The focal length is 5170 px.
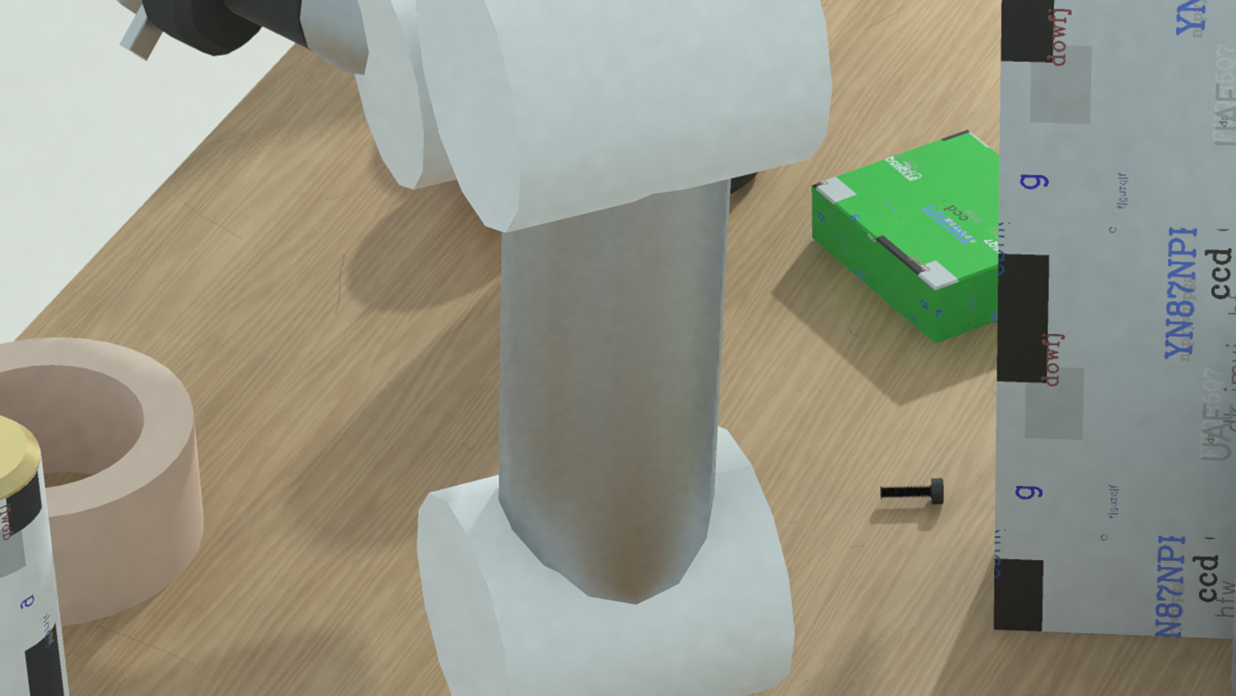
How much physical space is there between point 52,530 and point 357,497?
131mm

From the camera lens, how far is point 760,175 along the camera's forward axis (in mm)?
2049

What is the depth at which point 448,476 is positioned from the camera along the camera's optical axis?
189.0 cm

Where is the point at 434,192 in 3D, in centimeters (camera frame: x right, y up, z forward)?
(-7.2, 6.1, 204.6)

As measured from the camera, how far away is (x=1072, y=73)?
5.484 ft

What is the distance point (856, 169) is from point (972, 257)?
0.076 metres

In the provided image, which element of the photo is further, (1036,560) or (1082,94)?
(1036,560)

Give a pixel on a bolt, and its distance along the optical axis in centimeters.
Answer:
(916,491), 186.4 centimeters

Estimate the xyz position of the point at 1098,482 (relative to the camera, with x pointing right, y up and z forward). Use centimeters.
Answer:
(16.4, -4.6, 176.3)

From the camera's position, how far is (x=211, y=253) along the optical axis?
6.615 feet

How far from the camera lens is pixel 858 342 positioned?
1.952 metres

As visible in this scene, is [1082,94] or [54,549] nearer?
[1082,94]

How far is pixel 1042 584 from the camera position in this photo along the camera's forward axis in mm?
1790

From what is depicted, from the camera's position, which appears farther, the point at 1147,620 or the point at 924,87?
the point at 924,87

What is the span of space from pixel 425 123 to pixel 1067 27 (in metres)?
0.262

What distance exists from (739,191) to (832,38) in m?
0.121

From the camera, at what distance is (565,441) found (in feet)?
4.856

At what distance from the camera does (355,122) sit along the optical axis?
2.091 meters
